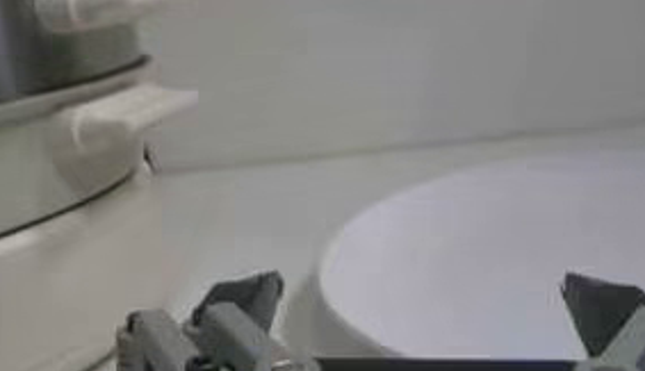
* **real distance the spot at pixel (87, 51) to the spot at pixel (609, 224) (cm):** 33.7
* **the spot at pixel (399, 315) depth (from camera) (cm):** 39.4
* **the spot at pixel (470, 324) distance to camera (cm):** 38.5
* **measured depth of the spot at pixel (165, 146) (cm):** 79.5
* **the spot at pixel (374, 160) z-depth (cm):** 74.0
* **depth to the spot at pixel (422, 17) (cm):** 72.6
